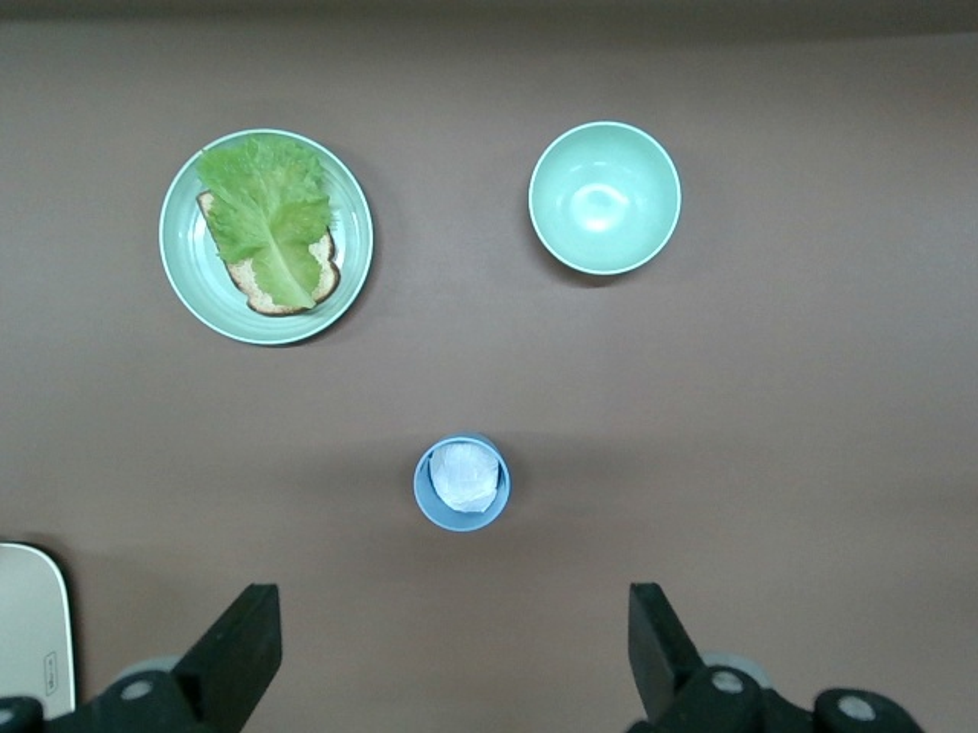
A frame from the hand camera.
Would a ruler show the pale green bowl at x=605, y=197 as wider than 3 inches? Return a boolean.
true
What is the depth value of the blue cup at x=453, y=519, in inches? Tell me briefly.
In camera coordinates, the blue cup at x=453, y=519 has a depth of 21.4 inches.
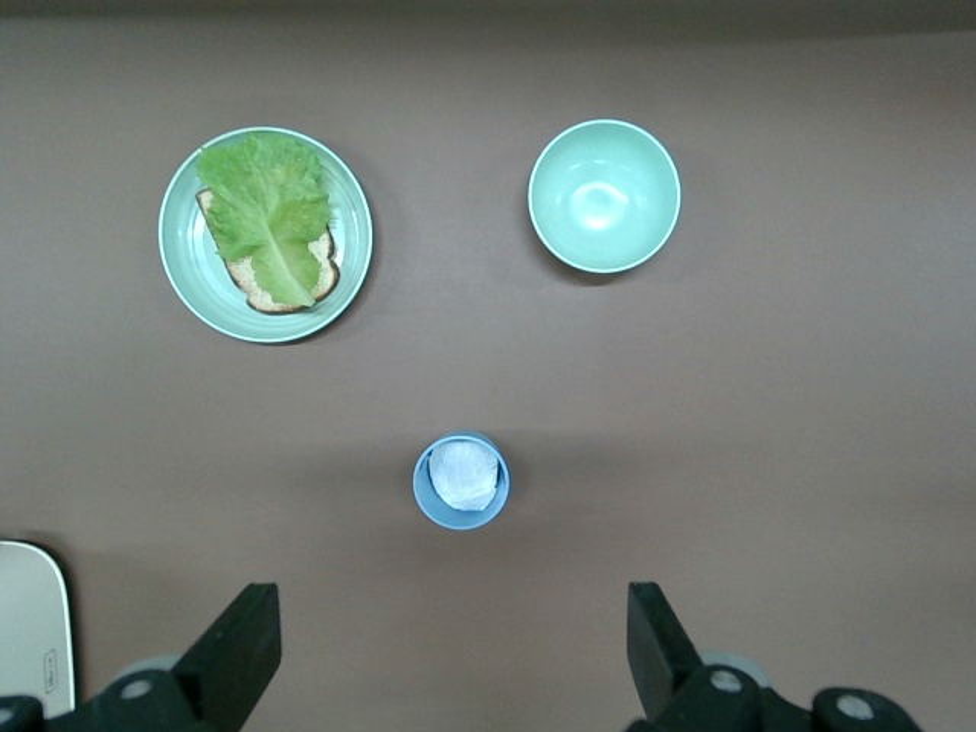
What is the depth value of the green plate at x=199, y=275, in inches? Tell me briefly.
In camera coordinates, the green plate at x=199, y=275 has a depth of 22.3 inches.
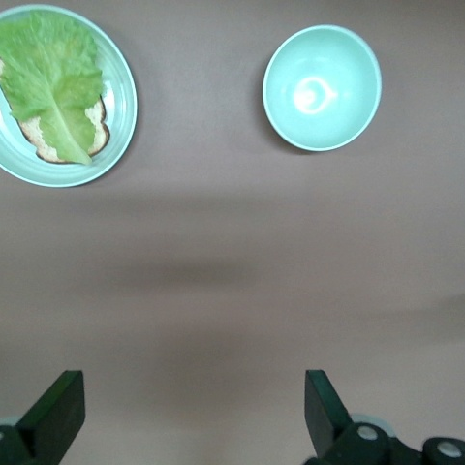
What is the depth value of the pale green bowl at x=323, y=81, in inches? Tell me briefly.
In camera coordinates, the pale green bowl at x=323, y=81 has a depth of 18.1 inches.
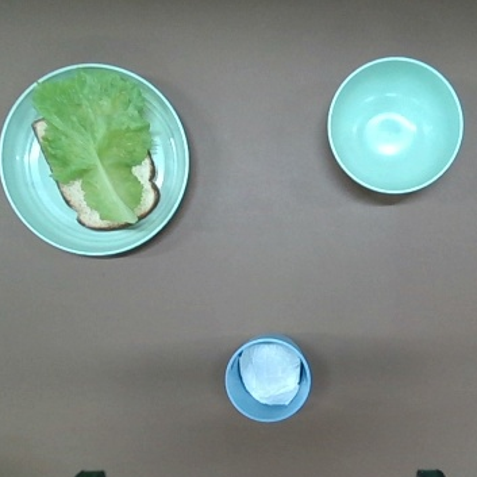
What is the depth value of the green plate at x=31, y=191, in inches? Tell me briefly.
In camera coordinates, the green plate at x=31, y=191 has a depth of 22.2 inches.
